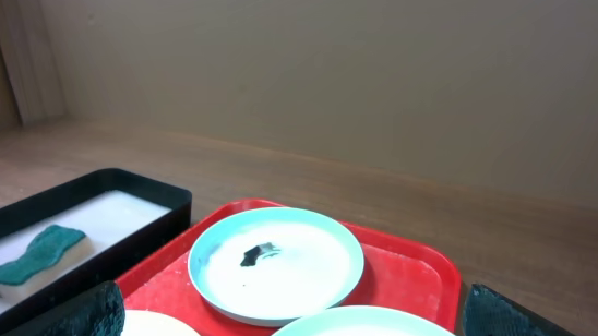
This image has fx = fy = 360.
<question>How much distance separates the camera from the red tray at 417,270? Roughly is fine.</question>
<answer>~39 centimetres</answer>
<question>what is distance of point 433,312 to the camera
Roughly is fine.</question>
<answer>~33 centimetres</answer>
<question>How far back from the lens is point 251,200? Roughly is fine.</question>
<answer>~50 centimetres</answer>
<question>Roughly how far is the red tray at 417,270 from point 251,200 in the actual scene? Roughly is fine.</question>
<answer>~24 centimetres</answer>
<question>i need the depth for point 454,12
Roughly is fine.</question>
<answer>~50 centimetres</answer>
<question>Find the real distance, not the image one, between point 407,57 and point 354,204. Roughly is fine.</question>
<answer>~24 centimetres</answer>
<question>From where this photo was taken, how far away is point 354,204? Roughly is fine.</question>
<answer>~52 centimetres</answer>
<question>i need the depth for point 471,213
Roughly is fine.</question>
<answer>~50 centimetres</answer>
